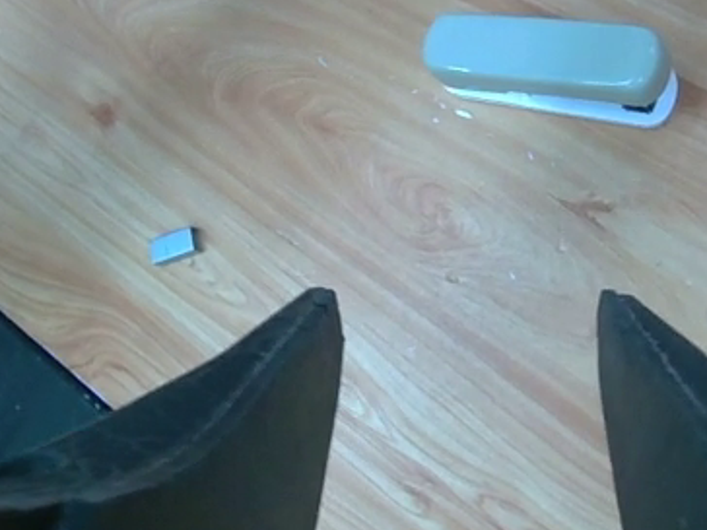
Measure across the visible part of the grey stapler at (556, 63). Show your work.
True size: about 10.7 cm
Opposite edges: (425, 42), (678, 83)
Apparent size = sqrt((678 - 425)^2 + (83 - 42)^2) = 256 px
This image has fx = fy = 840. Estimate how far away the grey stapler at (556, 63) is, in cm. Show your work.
Depth = focal length * true size / apparent size = 840 * 10.7 / 256 = 35.1 cm
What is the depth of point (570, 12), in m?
0.382
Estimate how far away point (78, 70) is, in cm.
45.1
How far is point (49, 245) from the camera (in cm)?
43.5
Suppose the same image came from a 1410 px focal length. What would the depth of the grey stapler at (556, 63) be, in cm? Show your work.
Depth = focal length * true size / apparent size = 1410 * 10.7 / 256 = 58.9 cm
